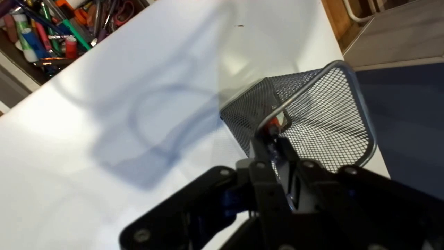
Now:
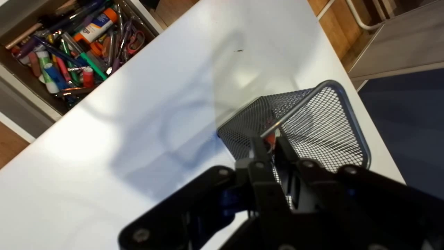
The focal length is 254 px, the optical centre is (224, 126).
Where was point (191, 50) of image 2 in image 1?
[191, 20]
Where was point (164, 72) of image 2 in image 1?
[160, 42]
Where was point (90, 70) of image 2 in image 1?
[73, 39]
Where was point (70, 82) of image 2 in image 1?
[50, 50]
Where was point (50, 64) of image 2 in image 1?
[29, 30]
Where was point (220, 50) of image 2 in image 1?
[221, 23]
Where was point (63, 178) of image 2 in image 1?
[45, 150]
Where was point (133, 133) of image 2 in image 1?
[123, 105]
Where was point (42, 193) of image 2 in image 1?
[21, 165]
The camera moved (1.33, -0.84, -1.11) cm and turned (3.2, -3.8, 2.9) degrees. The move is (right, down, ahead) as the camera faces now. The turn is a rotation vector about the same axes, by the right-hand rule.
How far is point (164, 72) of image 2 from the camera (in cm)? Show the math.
In image 1: (160, 42)
Lens distortion: small
Corrected for the turn = (160, 42) rotated by (-3.2, 3.8, -2.9) degrees = (175, 61)
Shift in x = 175 − 164 = 11 px
Pixels from centre = 175 − 224 = -49 px
Depth = (focal length × move right − pixels from centre × move ahead) ÷ shift = (254 × 1.33 − (-49) × (-1.11)) ÷ 11 = (337.82 − 54.39) ÷ 11 = 283.43 ÷ 11 = 25.8 cm
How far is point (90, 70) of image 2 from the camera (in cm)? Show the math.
In image 1: (73, 39)
Lens distortion: small
Corrected for the turn = (73, 39) rotated by (-3.2, 3.8, -2.9) degrees = (94, 64)
Shift in y = 64 − 70 = -6 px, too small to triangulate
Estimated depth ≈ 51.5 cm
